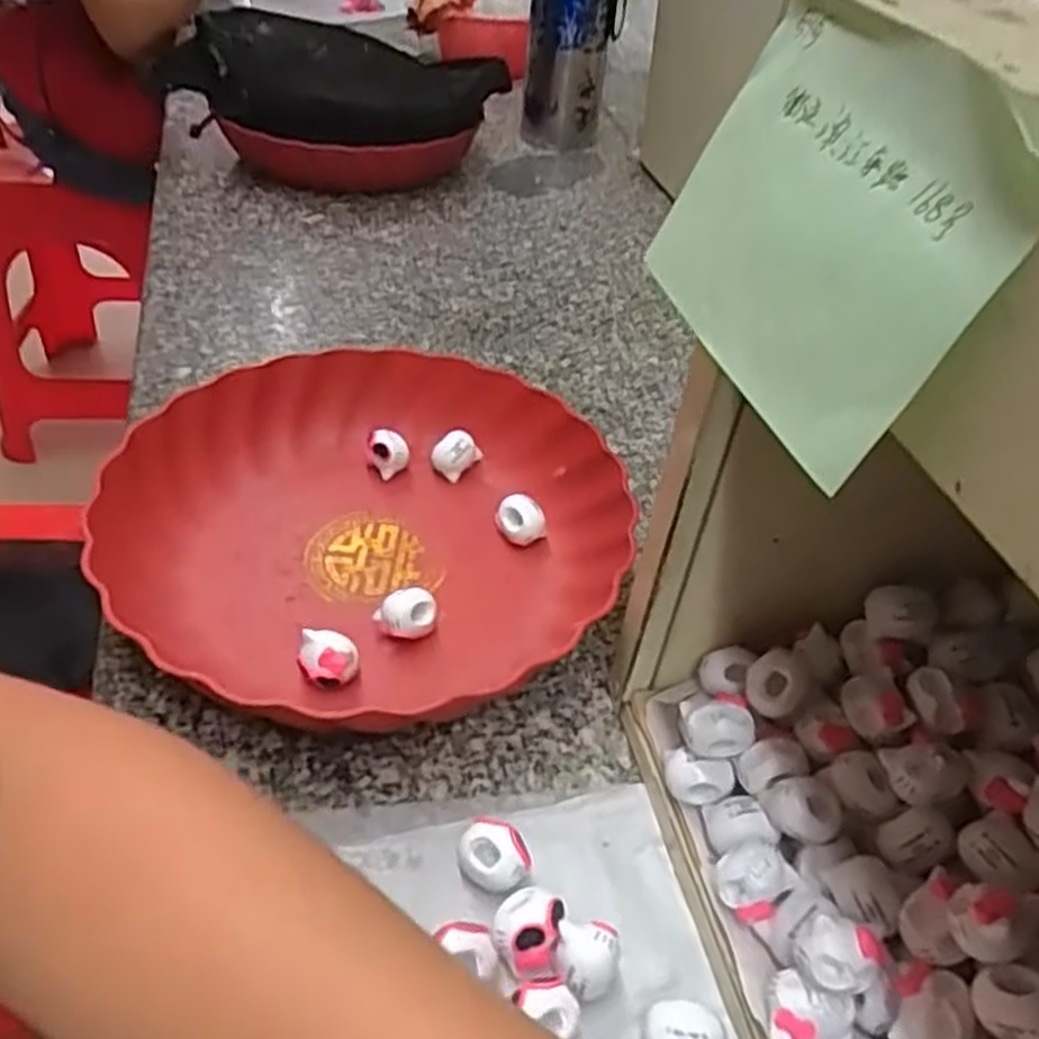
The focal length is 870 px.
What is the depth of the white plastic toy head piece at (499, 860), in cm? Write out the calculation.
Opposite edges: (493, 817), (493, 895)
Actual size ≈ 2.8 cm
Size in pixels = 895 − 817 = 78 px
Distance from the camera = focal length × actual size / size in pixels = 870 × 2.8 / 78 = 31.2 cm
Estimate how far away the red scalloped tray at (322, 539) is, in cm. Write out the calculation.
Opposite edges: (84, 539), (633, 539)
Actual size ≈ 26.6 cm
Size in pixels = 633 − 84 = 549 px
Distance from the camera = focal length × actual size / size in pixels = 870 × 26.6 / 549 = 42.2 cm
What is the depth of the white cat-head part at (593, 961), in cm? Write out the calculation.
Opposite edges: (589, 921), (589, 1002)
Actual size ≈ 2.7 cm
Size in pixels = 1002 − 921 = 81 px
Distance from the camera = focal length × actual size / size in pixels = 870 × 2.7 / 81 = 29.0 cm
